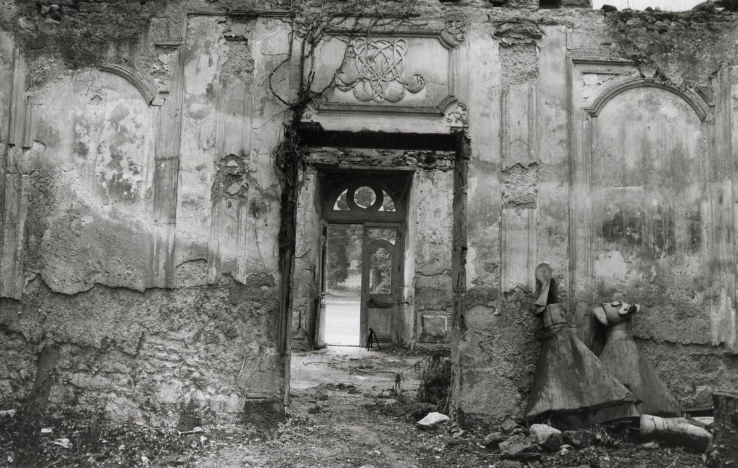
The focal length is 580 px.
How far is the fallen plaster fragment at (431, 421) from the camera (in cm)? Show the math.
Edges: (417, 427), (446, 414)
Real size ≈ 25.2 cm
Size in the image = √((446 - 417)² + (427 - 414)²) = 32 px
Distance from the camera = focal length × real size / size in the image = 580 × 25.2 / 32 = 456.8 cm
